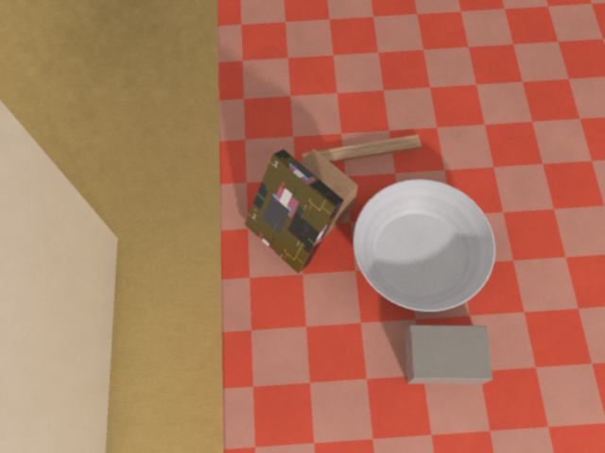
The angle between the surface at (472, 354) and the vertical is 90°.
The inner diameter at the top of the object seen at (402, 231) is 4 inches.
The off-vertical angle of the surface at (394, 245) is 90°.
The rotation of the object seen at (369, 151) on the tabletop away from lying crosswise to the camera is 10°.
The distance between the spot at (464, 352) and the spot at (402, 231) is 5 inches.
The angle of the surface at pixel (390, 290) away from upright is 41°.
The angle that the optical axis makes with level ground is 68°.
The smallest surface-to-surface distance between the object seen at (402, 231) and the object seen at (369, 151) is 2 inches.
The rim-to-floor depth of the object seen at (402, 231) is 1 inch.
